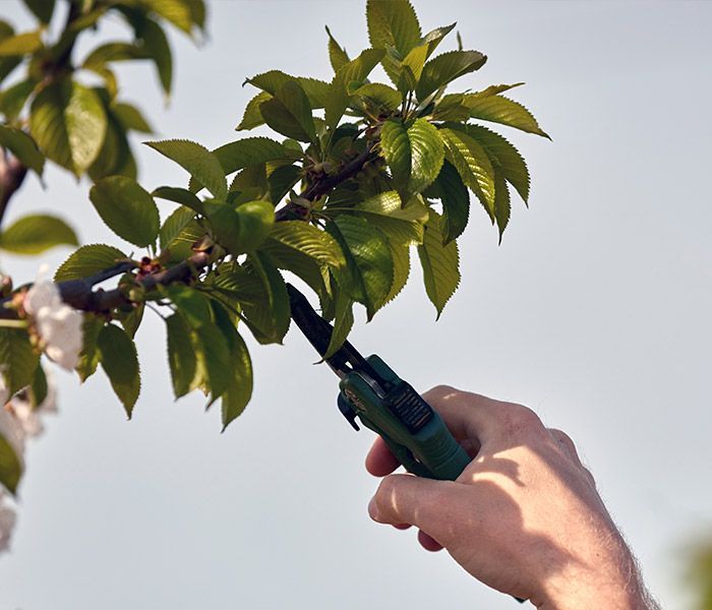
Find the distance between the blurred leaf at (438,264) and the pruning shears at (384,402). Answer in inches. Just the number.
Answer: 3.8
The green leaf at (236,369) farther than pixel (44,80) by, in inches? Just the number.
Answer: 4.4
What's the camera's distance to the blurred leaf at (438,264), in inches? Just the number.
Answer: 38.8
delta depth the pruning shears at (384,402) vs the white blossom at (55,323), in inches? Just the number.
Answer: 10.7
